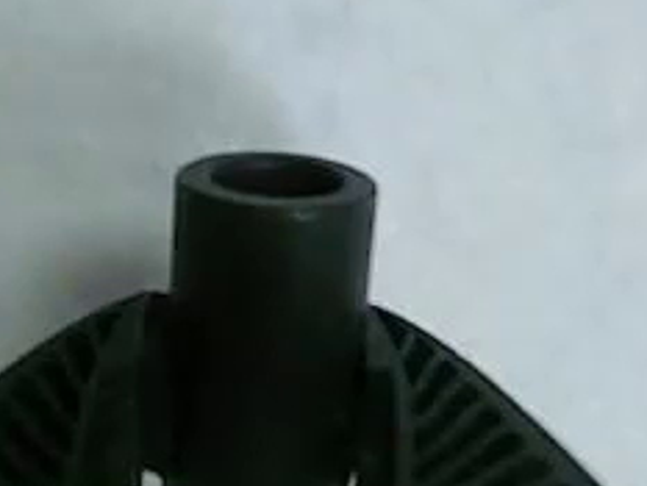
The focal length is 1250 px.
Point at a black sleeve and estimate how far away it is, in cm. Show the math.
Position in the image: (270, 342)
Opposite edges: (173, 353), (364, 366)
Span in the image = sqrt((364 - 173)^2 + (366 - 353)^2) = 191 px
True span ≈ 1.9 cm
Distance = focal length * true span / span in the image = 1250 * 1.9 / 191 = 12.4 cm
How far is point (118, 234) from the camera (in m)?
0.15
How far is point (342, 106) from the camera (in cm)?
14.5
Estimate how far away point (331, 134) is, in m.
0.15
